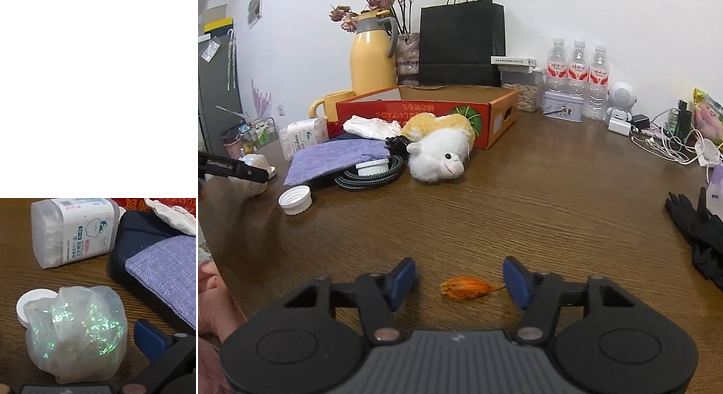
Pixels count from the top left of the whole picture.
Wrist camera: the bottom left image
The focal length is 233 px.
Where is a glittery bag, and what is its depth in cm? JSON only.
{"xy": [76, 335], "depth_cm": 11.6}
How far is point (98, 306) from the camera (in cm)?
13.0
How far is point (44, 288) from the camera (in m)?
0.220
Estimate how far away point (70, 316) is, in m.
0.121
